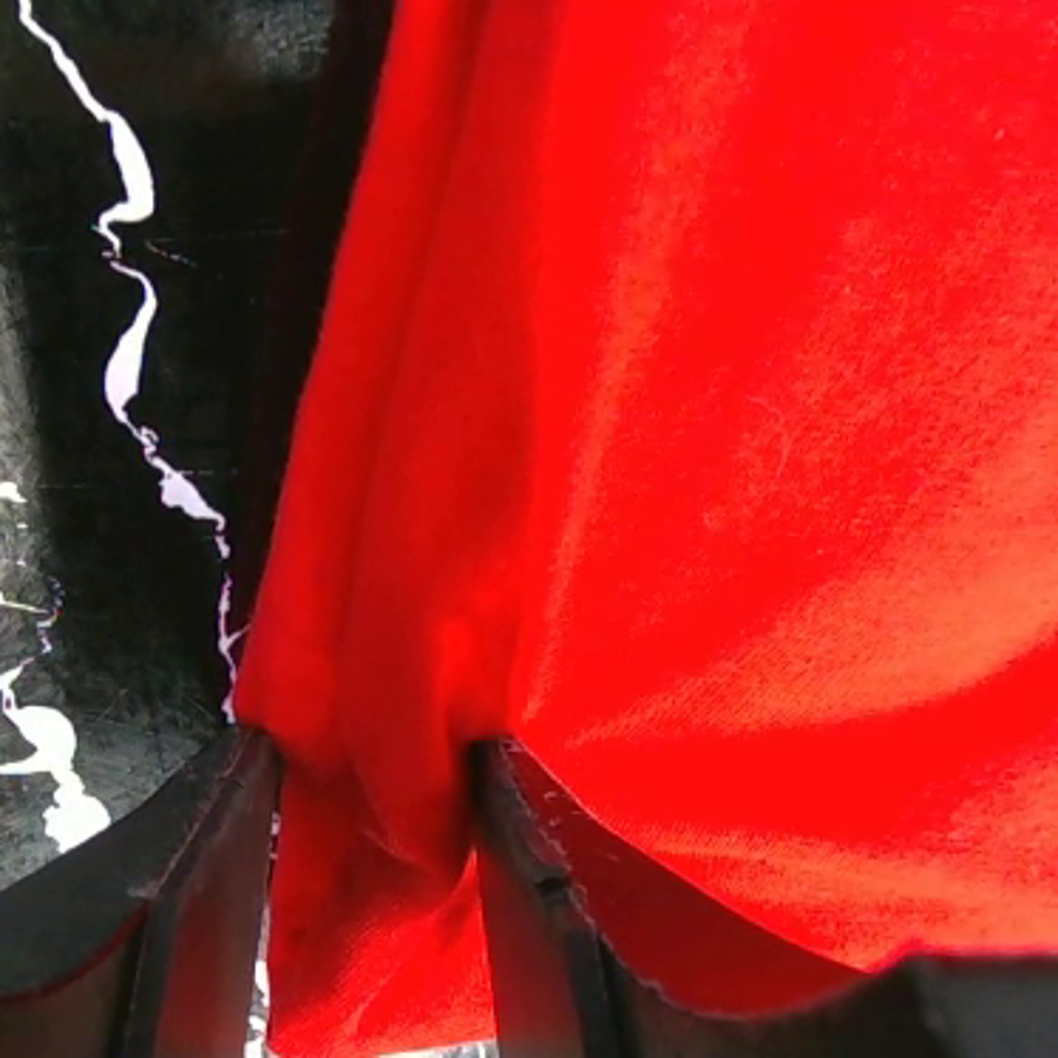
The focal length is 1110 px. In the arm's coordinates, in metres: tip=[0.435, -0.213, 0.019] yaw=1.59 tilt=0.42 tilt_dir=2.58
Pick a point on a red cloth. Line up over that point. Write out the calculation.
Red cloth: at (792, 446)
Going straight down, the gripper lands at: (370, 757)
Offset right in the picture: about 0.052 m
Offset up in the picture: about 0.042 m
Picture right, in the arm's axes = (cos(yaw), sin(yaw)) = (cos(1.59), sin(1.59)) = (-0.019, 1.000)
Picture up, in the arm's axes = (-sin(yaw), cos(yaw)) = (-1.000, -0.019)
Move = offset right * picture right + offset up * picture up = 0.052 * (-0.019, 1.000) + 0.042 * (-1.000, -0.019) = (-0.043, 0.051) m
Target = tip + move = (0.435, -0.213) + (-0.043, 0.051) = (0.392, -0.162) m
Distance to move = sqrt((-0.043)^2 + 0.051^2) = 0.067 m
Lined up to begin with (within 0.02 m)? 0.067 >= 0.02, so no
